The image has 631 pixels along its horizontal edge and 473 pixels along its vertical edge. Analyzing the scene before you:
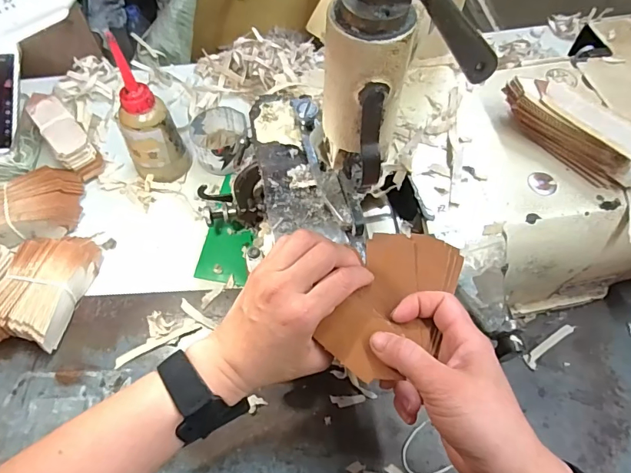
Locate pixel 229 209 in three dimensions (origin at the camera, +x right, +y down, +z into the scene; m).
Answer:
(-0.095, -0.030, 0.488)

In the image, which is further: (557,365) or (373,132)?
(557,365)

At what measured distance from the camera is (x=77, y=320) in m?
0.459

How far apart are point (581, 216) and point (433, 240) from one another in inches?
5.10

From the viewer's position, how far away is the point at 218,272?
493mm

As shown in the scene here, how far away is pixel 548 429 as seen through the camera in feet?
1.367

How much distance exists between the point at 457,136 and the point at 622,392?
0.976ft

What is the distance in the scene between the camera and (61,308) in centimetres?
43.6

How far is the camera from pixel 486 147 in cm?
40.5

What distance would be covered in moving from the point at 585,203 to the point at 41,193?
0.550m

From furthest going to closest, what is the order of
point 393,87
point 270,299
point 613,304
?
point 613,304 → point 270,299 → point 393,87

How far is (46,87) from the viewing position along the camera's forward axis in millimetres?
608

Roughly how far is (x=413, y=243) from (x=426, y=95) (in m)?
0.167

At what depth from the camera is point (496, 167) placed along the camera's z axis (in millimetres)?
394

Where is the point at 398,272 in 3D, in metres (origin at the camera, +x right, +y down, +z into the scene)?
(0.066, 0.028, 0.352)

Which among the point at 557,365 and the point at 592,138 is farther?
the point at 557,365

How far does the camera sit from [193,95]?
603 millimetres

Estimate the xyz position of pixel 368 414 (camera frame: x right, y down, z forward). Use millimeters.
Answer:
(51, 171, 426)

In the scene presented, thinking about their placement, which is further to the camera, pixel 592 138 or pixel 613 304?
pixel 613 304

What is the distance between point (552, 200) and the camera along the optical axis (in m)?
0.378

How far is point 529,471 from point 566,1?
908 millimetres

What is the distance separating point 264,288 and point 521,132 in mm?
289

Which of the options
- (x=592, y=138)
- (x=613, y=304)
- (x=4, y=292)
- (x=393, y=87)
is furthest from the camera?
(x=613, y=304)
